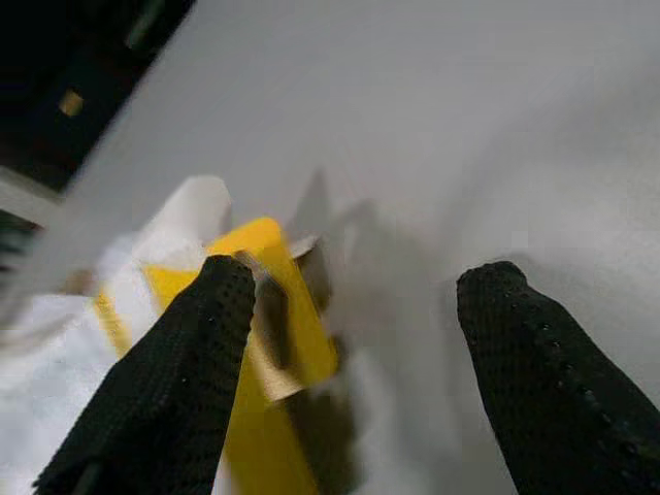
how far away is point (398, 218) from the camera in this shot
Round it.

13 centimeters.

What depth would a depth sensor at the camera report for point (180, 429)? Round it.

6 centimeters.

Distance of point (390, 469) from the lens? Round it.

10 centimeters.

quick q: point (191, 462) farther from cam than point (537, 237)?

No.

In this picture, how far from the camera is point (485, 396)? Round it.

9 centimeters.

What depth would a depth sensor at the camera report for point (246, 295)? Round it.

10 centimeters.

